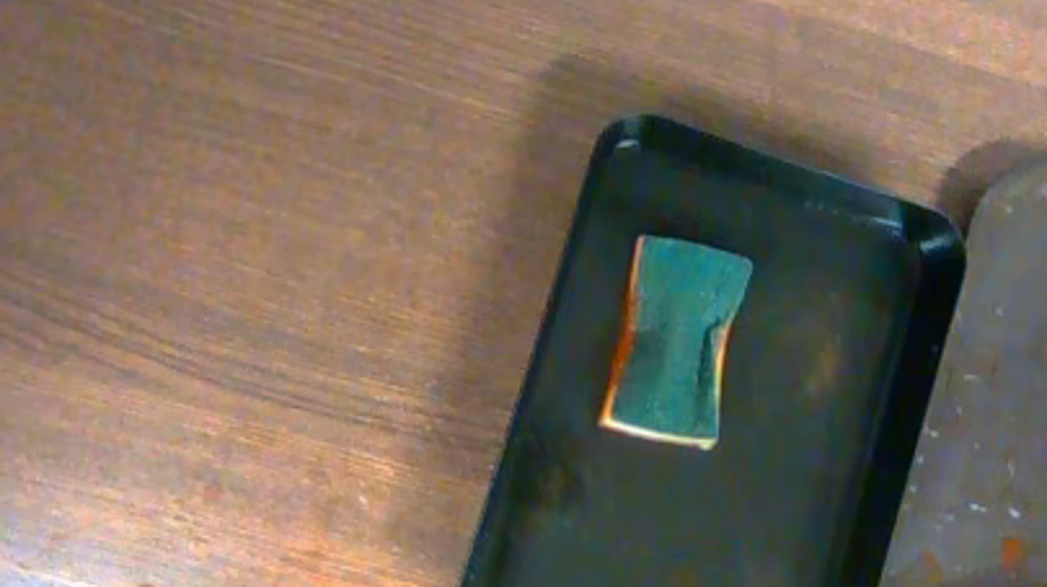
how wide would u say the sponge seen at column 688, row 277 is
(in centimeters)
5.0
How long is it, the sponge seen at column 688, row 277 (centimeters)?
9.4
